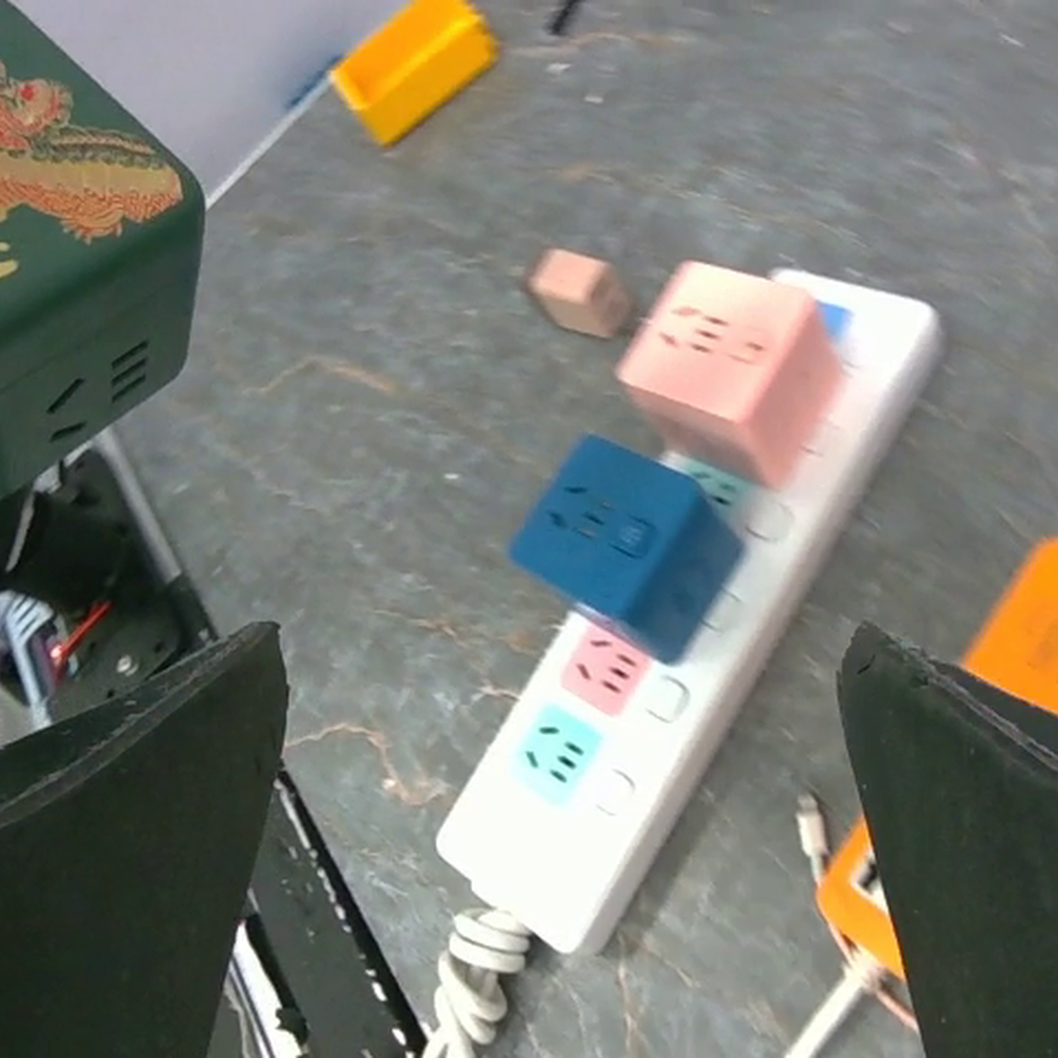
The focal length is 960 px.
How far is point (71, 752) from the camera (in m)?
0.092
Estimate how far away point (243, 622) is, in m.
0.536
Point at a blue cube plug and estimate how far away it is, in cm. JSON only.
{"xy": [627, 538], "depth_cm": 34.1}
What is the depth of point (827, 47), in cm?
51.6
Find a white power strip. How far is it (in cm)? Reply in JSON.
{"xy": [554, 843], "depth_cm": 37.6}
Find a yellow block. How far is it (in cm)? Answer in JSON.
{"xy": [430, 49], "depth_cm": 61.9}
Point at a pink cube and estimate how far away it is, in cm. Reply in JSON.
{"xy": [730, 369], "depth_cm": 35.3}
